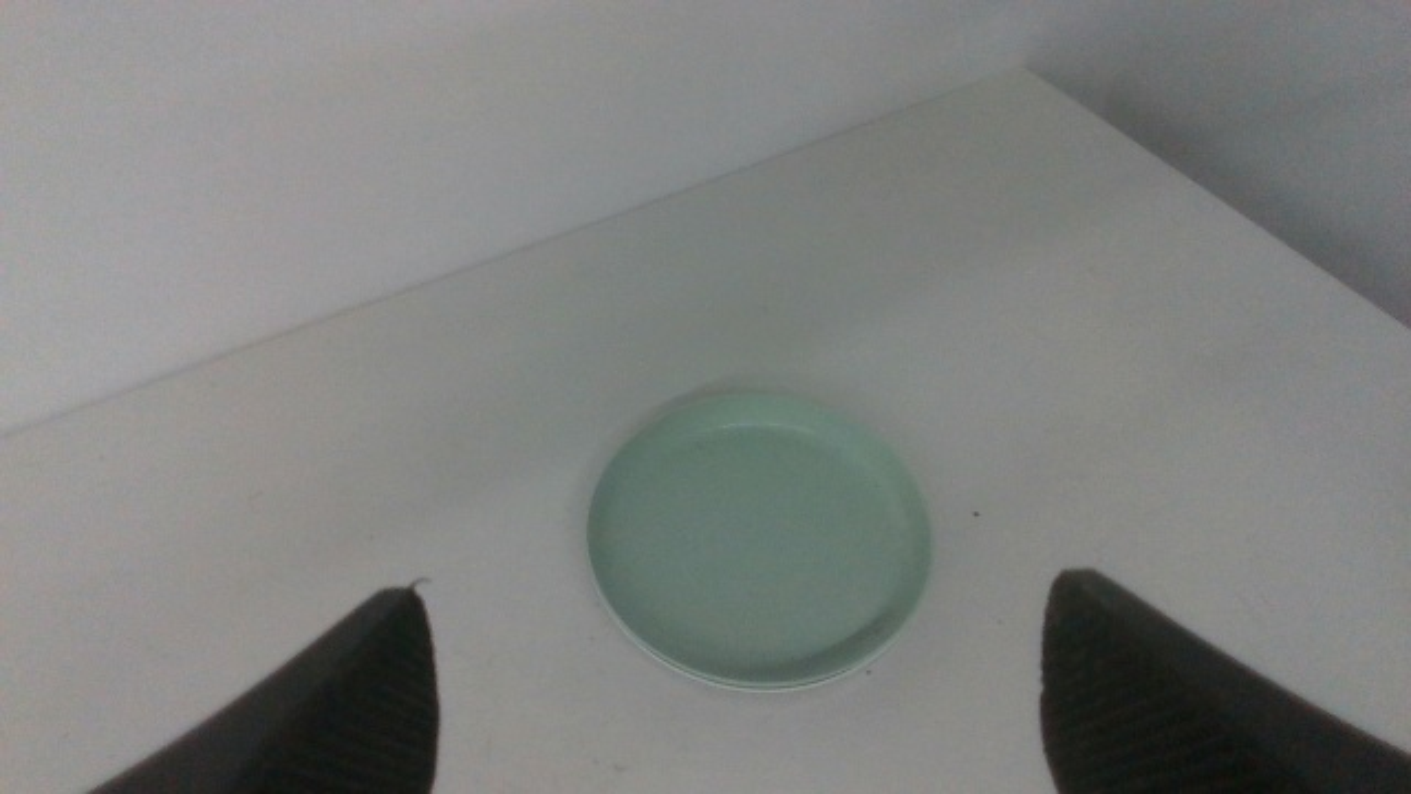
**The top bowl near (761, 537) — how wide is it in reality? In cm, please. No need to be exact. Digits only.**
19

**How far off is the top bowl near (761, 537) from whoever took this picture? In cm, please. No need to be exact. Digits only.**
56

